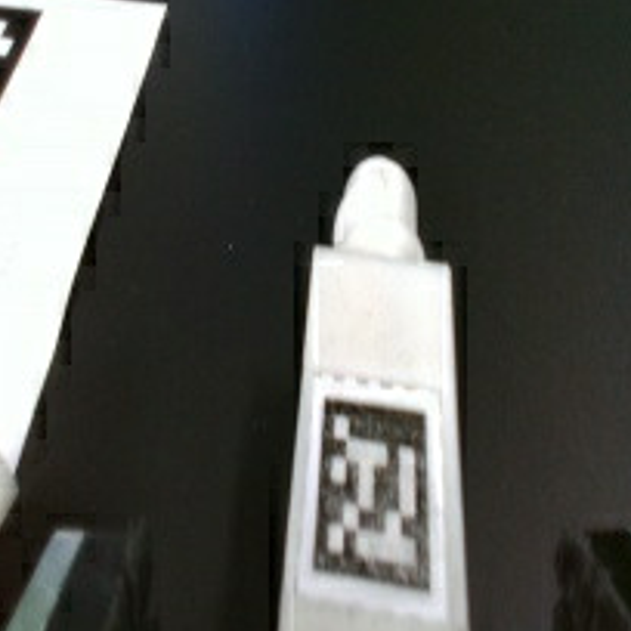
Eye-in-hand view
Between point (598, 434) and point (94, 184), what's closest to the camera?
Point (598, 434).
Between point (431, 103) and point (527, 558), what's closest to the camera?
Point (527, 558).
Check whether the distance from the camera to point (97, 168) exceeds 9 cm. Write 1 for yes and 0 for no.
1
